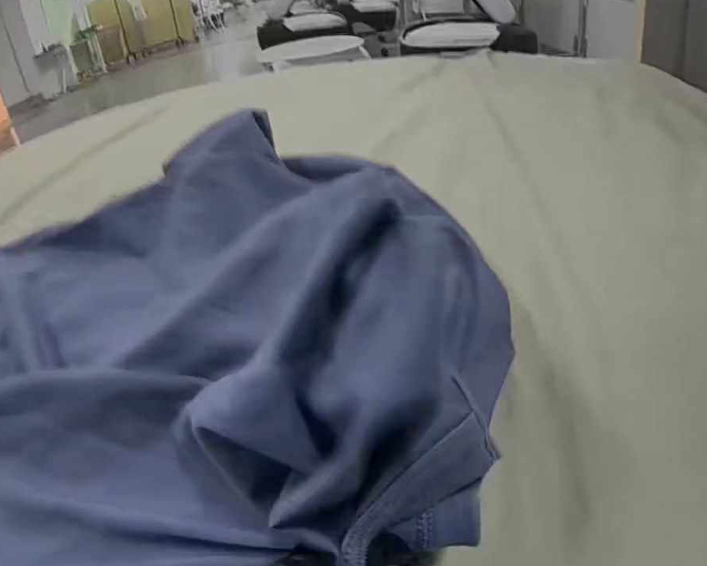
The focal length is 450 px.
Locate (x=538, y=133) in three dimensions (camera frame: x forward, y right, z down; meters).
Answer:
(0.428, 0.189, -0.160)

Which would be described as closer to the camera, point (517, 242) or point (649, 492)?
point (649, 492)

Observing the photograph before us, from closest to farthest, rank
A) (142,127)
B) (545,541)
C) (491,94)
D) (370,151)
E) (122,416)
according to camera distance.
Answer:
(545,541), (122,416), (370,151), (491,94), (142,127)

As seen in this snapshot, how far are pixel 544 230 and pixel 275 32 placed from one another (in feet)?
11.776

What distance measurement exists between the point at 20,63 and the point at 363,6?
5.113 m

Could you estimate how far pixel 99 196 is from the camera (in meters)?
0.431

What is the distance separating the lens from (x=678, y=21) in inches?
24.76

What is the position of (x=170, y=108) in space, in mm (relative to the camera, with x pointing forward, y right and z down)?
(721, -318, -316)

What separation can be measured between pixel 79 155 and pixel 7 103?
7.368 m

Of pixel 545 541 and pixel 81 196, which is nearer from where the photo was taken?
pixel 545 541

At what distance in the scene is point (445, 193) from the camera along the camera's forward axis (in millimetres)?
332

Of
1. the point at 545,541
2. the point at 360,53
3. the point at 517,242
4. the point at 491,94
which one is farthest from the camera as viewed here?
the point at 360,53

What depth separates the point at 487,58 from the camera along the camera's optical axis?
789mm

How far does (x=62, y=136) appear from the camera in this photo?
776 millimetres

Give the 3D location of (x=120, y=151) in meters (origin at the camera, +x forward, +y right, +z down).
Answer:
(0.564, -0.324, -0.194)

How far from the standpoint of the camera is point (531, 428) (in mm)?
170

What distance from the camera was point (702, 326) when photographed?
202 millimetres

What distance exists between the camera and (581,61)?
782 mm

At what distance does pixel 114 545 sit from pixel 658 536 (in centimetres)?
20.2

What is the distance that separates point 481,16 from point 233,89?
1.975m

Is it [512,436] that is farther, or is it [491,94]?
[491,94]

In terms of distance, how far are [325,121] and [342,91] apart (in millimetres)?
160

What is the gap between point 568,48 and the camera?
2822 mm
